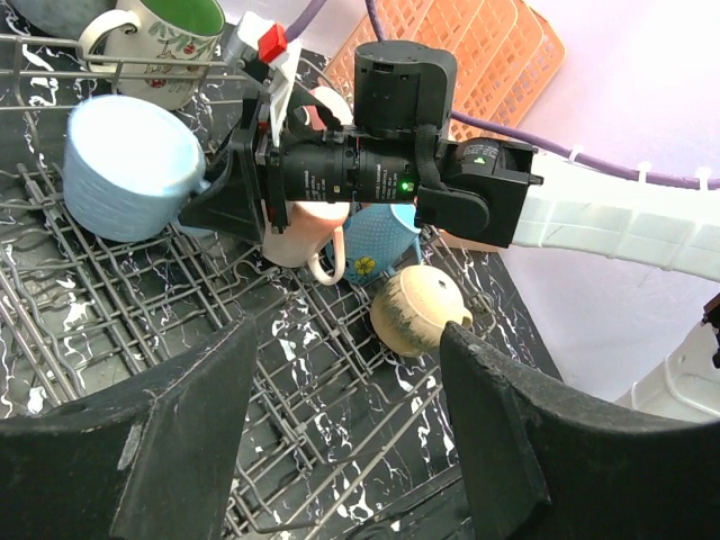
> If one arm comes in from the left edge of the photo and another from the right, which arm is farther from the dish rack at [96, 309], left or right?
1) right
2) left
1
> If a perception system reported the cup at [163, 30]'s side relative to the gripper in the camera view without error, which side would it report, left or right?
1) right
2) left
2
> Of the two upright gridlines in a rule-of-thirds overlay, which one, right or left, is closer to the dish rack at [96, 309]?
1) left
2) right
1
